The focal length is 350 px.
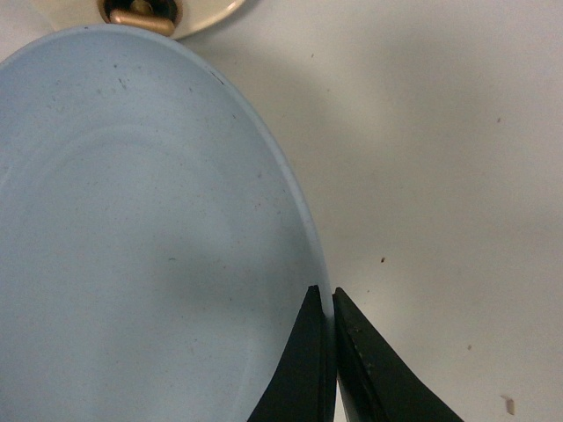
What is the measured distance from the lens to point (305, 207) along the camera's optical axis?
9.8 cm

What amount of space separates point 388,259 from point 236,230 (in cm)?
9.6

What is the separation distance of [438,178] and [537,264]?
66mm

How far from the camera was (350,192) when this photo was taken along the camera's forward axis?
19.4 centimetres

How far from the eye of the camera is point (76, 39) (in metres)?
0.135

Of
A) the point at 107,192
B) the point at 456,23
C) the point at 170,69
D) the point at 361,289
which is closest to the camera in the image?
the point at 170,69

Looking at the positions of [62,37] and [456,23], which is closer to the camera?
[62,37]

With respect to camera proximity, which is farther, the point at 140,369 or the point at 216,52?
the point at 216,52

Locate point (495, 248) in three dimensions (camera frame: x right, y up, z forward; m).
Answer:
(0.112, -0.017, 0.183)

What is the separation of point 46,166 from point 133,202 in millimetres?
55

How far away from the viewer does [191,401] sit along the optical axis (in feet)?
0.436

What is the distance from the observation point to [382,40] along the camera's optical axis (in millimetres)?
208

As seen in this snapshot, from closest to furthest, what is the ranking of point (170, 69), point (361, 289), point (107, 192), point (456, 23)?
point (170, 69) → point (107, 192) → point (361, 289) → point (456, 23)

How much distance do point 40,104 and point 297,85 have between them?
131 mm

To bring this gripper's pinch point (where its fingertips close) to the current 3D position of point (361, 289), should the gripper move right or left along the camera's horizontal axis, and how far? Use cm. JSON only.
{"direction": "right", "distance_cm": 3.4}

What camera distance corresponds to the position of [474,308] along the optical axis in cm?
17.9

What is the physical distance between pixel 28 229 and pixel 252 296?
4.75 inches

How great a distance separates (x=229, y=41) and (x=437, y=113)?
0.132 meters

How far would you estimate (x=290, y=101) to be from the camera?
205mm

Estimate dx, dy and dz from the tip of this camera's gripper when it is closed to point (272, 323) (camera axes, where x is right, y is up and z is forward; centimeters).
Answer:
(-1.1, -1.5, 2.1)

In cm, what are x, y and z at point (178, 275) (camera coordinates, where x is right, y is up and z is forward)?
(-4.1, -2.4, 13.6)

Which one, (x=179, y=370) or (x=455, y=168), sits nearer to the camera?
(x=179, y=370)

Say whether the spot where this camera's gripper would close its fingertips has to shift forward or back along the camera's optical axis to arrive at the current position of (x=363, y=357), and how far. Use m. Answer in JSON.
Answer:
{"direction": "back", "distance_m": 0.027}

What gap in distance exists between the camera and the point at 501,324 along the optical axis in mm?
177

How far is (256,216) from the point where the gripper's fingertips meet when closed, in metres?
0.035

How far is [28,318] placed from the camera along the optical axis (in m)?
0.162

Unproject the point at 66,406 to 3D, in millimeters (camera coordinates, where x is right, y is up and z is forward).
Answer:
(-96, -85, 154)
